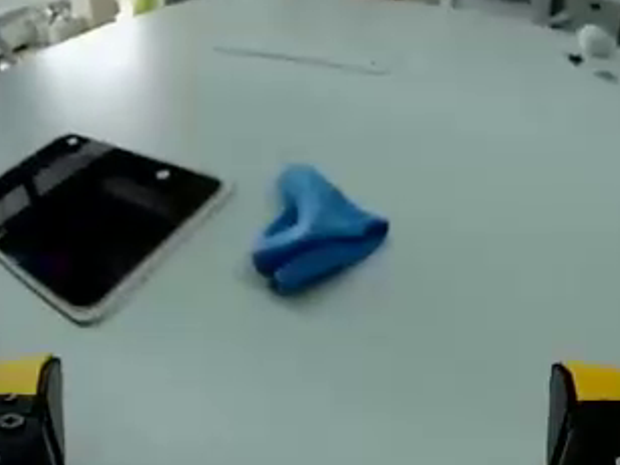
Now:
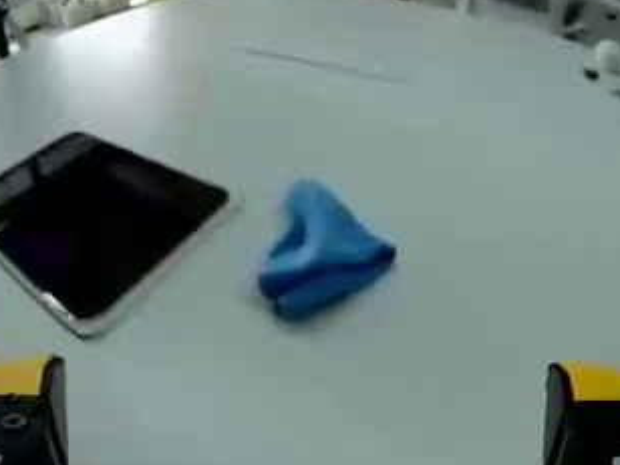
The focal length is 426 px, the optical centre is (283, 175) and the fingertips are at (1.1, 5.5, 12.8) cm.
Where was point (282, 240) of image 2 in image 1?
[276, 220]
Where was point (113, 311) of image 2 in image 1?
[110, 297]
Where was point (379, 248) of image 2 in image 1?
[371, 223]
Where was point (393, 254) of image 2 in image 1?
[386, 228]
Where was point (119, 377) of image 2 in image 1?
[116, 363]
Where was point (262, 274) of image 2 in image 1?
[257, 252]
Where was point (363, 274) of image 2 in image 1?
[357, 248]
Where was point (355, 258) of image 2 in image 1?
[348, 232]
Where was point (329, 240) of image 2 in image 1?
[322, 217]
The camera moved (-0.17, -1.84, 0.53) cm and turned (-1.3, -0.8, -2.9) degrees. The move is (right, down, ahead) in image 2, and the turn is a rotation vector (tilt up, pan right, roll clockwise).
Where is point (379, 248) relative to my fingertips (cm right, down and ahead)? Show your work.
In image 1: (371, 223)
Lens distortion: small
Without the rotation = (371, 223) rotated by (1.3, 0.8, 2.9) degrees = (375, 218)
Parallax in y = 218 − 248 = -30 px
Pixels from centre = 218 − 175 = 43 px
Depth = (focal length × move down − pixels from centre × move ahead) / parallax = (426 × (-1.84) − 43 × 0.53) / (-30) = (-783.84 − 22.79) / (-30) = -806.63 / (-30) = 26.9 cm
Right of the camera ≈ 6.2 cm
Down from the camera ≈ 4.8 cm
Offset = (right, down, depth) − fingertips = (6.2, 4.8, 26.9) − (1.1, 5.5, 12.8) = (5.1, -0.7, 14.1) cm
Would the fingertips close on that exact spot? no
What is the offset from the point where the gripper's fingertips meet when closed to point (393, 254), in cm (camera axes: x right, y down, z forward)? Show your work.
In image 1: (386, 228)
Lens distortion: small
Without the rotation = (386, 228) rotated by (1.3, 0.8, 2.9) degrees = (389, 224)
Parallax in y = 224 − 254 = -30 px
Pixels from centre = 224 − 175 = 49 px
Depth = (focal length × move down − pixels from centre × move ahead) / parallax = (426 × (-1.84) − 49 × 0.53) / (-30) = (-783.84 − 25.97) / (-30) = -809.81 / (-30) = 27.0 cm
Right of the camera ≈ 7.2 cm
Down from the camera ≈ 5.2 cm
Offset = (right, down, depth) − fingertips = (7.2, 5.2, 27.0) − (1.1, 5.5, 12.8) = (6.1, -0.3, 14.2) cm
Would the fingertips close on that exact spot? no
